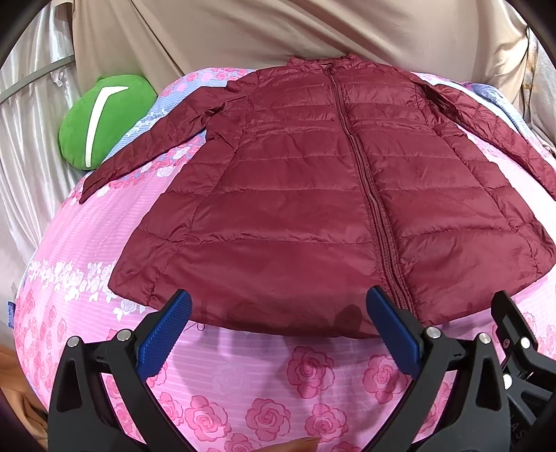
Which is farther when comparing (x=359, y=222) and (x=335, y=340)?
(x=359, y=222)

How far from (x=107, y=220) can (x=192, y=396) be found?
31.6cm

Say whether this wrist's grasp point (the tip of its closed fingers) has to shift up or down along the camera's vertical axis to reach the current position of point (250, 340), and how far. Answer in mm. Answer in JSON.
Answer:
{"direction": "down", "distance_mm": 54}

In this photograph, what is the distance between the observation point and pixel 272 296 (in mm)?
151

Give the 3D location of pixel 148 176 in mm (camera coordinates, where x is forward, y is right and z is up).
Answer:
(345, -244, 99)

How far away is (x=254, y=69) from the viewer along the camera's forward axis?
51.0cm

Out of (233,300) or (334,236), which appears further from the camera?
(334,236)

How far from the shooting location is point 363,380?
0.388ft

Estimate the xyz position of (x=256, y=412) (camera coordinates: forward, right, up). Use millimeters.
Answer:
(114, -15, -135)

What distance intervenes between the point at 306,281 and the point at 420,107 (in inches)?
17.40

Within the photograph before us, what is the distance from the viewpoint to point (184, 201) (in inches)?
9.48

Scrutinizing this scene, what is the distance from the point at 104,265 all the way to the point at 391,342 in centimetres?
32.5

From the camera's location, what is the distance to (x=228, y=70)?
49.4cm

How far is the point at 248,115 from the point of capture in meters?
0.367

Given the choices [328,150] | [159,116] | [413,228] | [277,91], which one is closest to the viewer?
[413,228]

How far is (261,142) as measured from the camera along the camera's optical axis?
0.302m

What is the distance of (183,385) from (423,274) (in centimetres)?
22.1

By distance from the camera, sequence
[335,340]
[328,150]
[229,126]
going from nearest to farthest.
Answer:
[335,340] < [328,150] < [229,126]

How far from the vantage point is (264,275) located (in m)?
0.162

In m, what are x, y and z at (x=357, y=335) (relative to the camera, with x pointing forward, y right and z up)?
(0.128, 0.055, -0.074)

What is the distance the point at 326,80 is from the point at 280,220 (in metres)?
0.408

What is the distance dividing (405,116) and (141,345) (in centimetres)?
45.8

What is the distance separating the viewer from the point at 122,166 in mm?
386

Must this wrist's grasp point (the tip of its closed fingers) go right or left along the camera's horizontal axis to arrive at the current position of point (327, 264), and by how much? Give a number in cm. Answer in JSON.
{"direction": "right", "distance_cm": 3.9}

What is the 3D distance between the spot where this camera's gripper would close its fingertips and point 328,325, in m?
0.047

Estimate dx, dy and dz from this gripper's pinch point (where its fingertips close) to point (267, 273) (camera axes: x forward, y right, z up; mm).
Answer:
(33, -8, 0)

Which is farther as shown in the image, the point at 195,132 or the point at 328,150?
the point at 195,132
